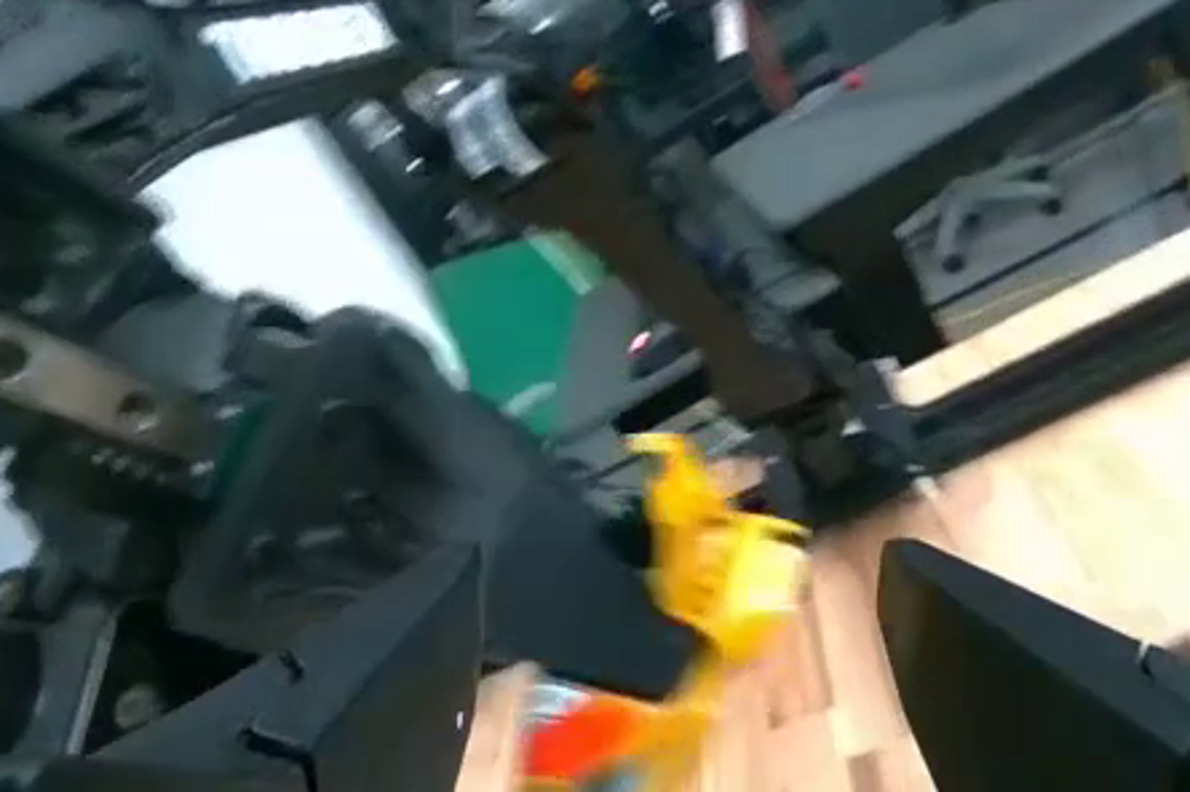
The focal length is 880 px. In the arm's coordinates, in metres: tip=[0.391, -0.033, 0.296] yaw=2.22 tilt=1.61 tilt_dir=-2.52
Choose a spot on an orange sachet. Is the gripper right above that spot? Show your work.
Orange sachet: at (712, 563)
Where the gripper would land: below the picture
Offset right in the picture ≈ -0.003 m
Offset up in the picture ≈ 0.030 m
Picture right, in the arm's axes = (cos(yaw), sin(yaw)) = (cos(2.22), sin(2.22)) = (-0.605, 0.797)
Picture up, in the arm's axes = (-sin(yaw), cos(yaw)) = (-0.797, -0.605)
Move = offset right * picture right + offset up * picture up = -0.003 * (-0.605, 0.797) + 0.030 * (-0.797, -0.605) = (-0.022, -0.021) m
Goal = tip + move = (0.391, -0.033) + (-0.022, -0.021) = (0.369, -0.054) m
Length of the move = sqrt((-0.022)^2 + (-0.021)^2) = 0.030 m
Lined up (within 0.02 m)? 0.030 >= 0.02, so no
